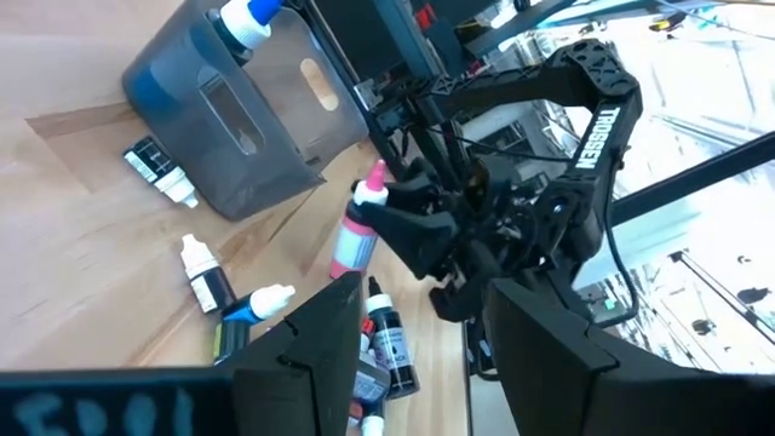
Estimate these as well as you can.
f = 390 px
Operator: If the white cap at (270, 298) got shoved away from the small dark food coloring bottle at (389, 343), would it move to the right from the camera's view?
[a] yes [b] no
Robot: [b] no
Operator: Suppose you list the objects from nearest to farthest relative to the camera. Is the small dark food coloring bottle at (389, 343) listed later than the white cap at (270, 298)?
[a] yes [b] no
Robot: [a] yes
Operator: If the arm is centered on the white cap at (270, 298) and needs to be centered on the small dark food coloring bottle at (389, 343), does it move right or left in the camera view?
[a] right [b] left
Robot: [a] right
